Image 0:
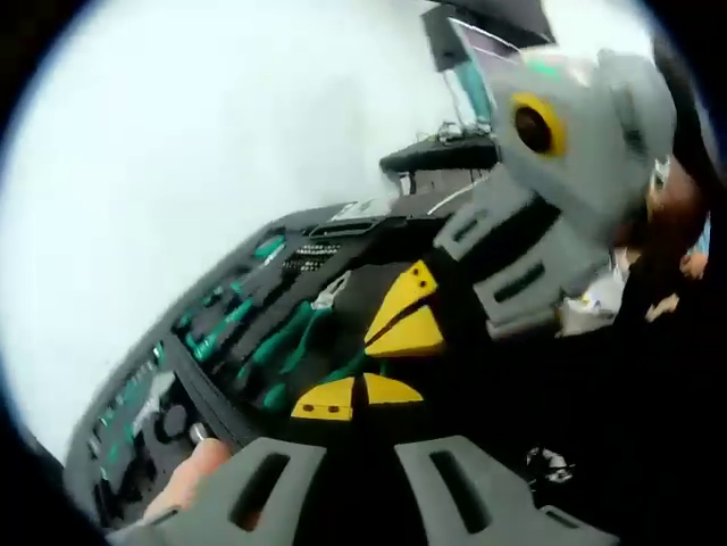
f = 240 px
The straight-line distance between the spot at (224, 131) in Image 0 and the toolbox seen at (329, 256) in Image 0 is 592 mm.
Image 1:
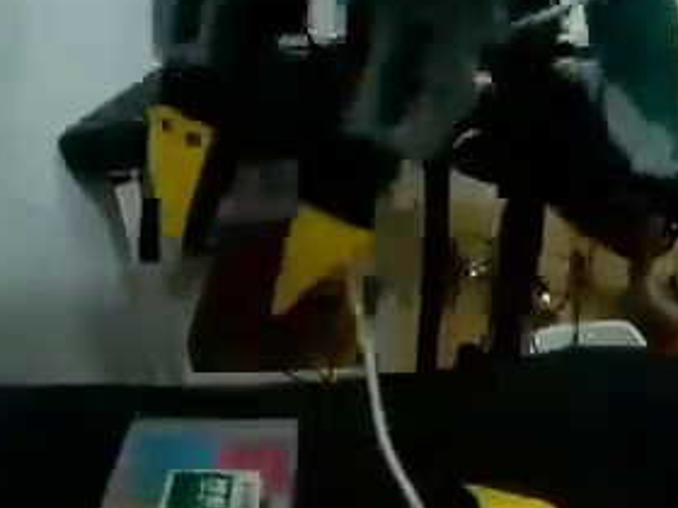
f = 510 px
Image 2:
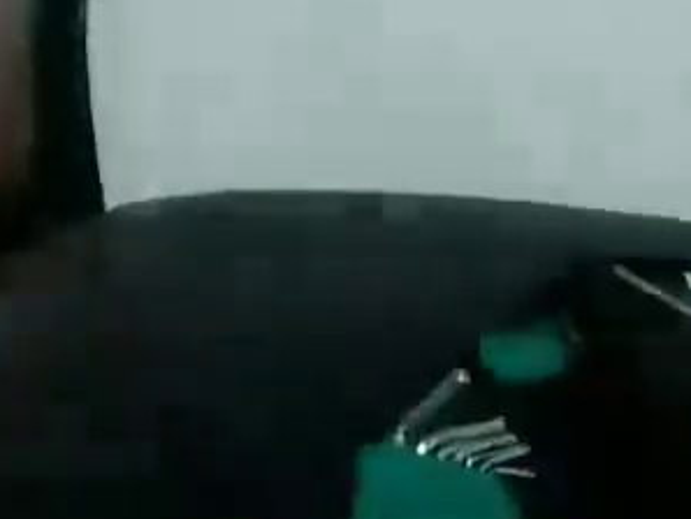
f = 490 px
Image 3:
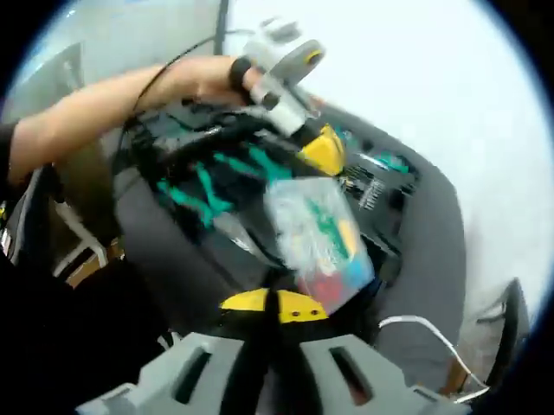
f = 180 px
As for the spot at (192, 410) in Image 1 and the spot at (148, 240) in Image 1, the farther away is the spot at (148, 240) in Image 1.
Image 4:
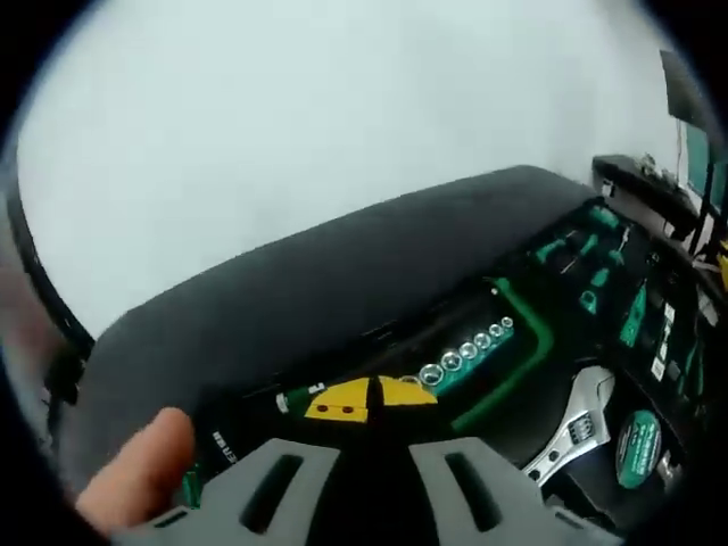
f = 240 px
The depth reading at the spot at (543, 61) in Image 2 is 462 mm.
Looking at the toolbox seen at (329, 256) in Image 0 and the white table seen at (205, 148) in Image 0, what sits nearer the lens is the toolbox.
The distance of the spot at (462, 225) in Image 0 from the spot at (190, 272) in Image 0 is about 647 mm.
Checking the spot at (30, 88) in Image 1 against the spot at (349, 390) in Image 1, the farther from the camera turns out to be the spot at (30, 88) in Image 1.
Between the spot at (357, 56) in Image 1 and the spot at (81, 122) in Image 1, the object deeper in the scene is the spot at (81, 122) in Image 1.
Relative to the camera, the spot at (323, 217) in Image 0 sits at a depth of 480 mm.
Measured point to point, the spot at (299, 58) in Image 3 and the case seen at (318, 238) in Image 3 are 176 mm apart.
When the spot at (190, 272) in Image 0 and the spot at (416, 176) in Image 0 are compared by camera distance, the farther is the spot at (416, 176) in Image 0.
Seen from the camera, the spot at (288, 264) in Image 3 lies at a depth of 136 mm.
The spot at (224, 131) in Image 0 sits 518 mm from the camera.
